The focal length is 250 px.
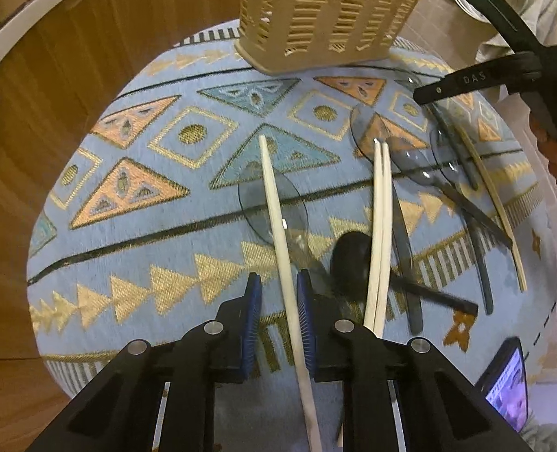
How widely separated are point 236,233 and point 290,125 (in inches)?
3.54

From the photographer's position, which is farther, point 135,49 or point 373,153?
point 135,49

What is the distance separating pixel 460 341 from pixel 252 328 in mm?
166

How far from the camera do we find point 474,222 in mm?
175

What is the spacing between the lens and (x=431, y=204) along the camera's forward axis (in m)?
0.172

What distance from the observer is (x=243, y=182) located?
0.502ft

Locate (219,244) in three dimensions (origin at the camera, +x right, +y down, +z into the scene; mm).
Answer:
(-33, 11, 139)

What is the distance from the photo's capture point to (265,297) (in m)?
0.133

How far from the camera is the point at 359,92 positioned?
202mm

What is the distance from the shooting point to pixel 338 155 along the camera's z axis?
0.560ft

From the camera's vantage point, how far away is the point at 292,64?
0.190 metres

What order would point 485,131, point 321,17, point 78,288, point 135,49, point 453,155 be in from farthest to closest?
point 135,49 → point 485,131 → point 453,155 → point 321,17 → point 78,288

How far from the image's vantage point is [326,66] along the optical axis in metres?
0.206

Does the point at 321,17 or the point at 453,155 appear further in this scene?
the point at 453,155

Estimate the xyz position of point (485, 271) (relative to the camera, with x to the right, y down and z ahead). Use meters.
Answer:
(0.180, 0.041, 0.161)

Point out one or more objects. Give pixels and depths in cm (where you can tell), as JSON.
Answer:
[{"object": "beige slatted basket", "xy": [332, 6], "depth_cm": 13.8}, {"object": "single white chopstick", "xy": [279, 225], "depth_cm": 13.9}, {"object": "black spoon", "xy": [352, 262], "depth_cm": 13.7}, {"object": "thin wooden stick", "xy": [499, 209]}, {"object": "patterned blue cloth", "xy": [182, 209], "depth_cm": 14.2}, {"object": "phone", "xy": [509, 384]}]

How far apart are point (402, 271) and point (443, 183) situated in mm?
96

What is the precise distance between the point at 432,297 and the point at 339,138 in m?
0.136
